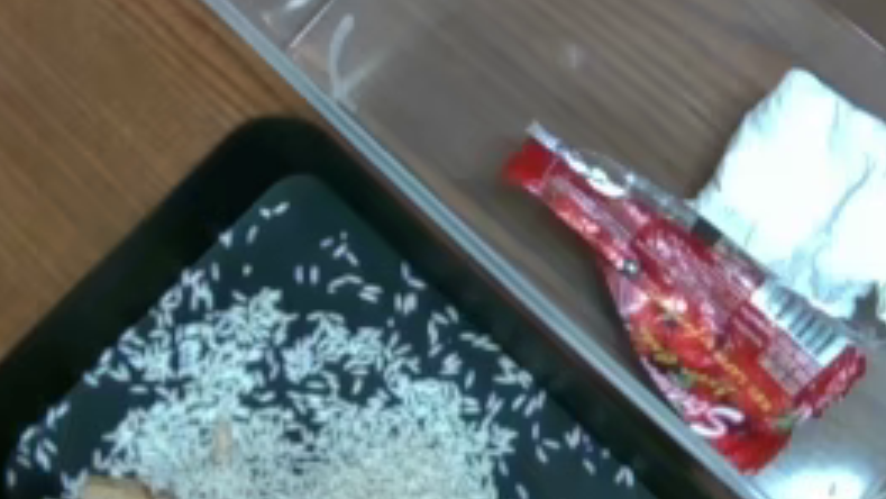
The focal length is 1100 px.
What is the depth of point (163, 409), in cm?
41.0
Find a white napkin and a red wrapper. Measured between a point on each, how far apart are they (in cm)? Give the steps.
White napkin: pixel (823, 197), depth ≈ 37.2 cm
Red wrapper: pixel (756, 362), depth ≈ 36.2 cm
Offset across the image ≈ 6.1 cm
Depth offset = 37.2 − 36.2 = 1.0 cm
Distance = √(offset across the image² + depth offset²) = √(6.1² + 1.0²) = 6.2 cm
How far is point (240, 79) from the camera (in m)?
0.432
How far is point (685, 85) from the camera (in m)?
0.419
